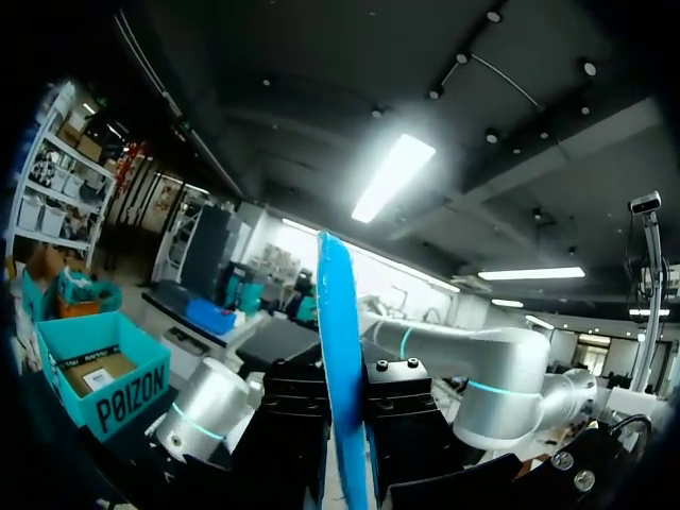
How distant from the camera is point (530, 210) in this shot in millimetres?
2157

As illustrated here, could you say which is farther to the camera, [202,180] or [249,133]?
[202,180]

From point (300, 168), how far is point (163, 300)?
2.91 m

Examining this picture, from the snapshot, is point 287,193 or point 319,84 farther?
point 287,193

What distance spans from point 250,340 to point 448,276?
4.25m

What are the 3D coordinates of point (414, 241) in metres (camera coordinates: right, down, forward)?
(1.427, -0.410, 4.535)

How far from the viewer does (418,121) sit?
1820 millimetres

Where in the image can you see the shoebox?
(101, 371)

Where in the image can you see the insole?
(338,320)

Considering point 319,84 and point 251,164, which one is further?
point 251,164

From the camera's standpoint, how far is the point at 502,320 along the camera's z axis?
473.0 cm

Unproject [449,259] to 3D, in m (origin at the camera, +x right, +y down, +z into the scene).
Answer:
(2.258, -0.035, 4.552)

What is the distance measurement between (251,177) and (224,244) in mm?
2820

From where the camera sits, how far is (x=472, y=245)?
348.8cm

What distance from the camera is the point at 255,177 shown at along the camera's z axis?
4010mm

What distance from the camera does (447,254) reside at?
4319 millimetres

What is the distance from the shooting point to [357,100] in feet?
6.05

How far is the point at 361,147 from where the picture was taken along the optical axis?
2441 mm

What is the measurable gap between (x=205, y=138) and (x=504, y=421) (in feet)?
13.53
